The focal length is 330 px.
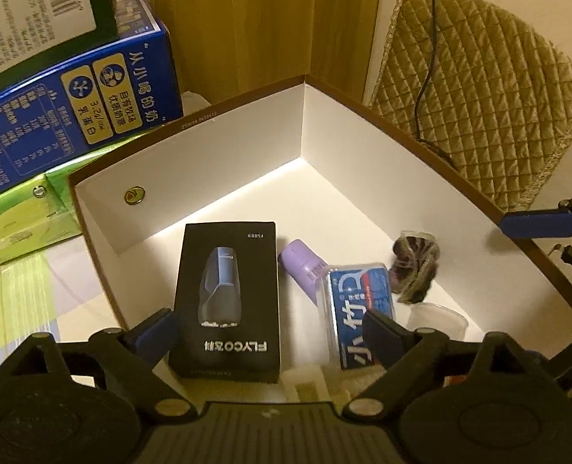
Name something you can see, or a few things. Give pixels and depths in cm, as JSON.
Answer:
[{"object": "black shaver carton", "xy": [228, 301], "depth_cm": 23.9}, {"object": "blue floss-pick case", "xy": [358, 301], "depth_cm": 24.2}]

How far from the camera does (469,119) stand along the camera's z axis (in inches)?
20.93

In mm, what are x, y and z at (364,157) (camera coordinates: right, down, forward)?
(76, -72, 308)

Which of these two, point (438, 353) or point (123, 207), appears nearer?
point (438, 353)

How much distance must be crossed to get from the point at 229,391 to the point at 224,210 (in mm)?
187

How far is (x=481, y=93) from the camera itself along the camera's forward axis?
0.486 meters

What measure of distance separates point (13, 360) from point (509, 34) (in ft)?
2.199

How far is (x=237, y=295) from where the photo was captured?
0.243 meters

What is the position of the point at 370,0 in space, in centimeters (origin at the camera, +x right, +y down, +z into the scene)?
(19.5, -51.6, 58.8)

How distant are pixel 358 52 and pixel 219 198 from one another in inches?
22.55

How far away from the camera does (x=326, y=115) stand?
318 mm

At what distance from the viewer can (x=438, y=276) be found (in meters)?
0.296

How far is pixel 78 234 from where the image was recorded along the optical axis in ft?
1.050

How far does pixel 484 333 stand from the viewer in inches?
10.54

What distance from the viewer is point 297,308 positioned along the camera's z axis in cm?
28.6

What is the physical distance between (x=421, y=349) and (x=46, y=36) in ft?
0.992

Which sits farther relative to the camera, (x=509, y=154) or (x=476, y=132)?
(x=476, y=132)
